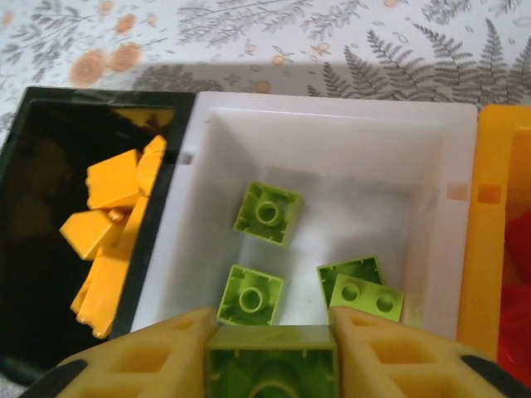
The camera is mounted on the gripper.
Operator: Is the black bin @ (x=99, y=95) on the gripper's right or left side?
Robot: left
Operator: Up-down offset from the TCP line to the white bin @ (x=332, y=124), per the wrist camera?
Robot: 4.2 centimetres up
Operator: How far are the fingers' ends from the green brick?
Robot: about 1.7 centimetres
Operator: Verify: TCP axis passes within 4.2 centimetres of the orange bin @ (x=489, y=207). (Y/N)
Robot: N
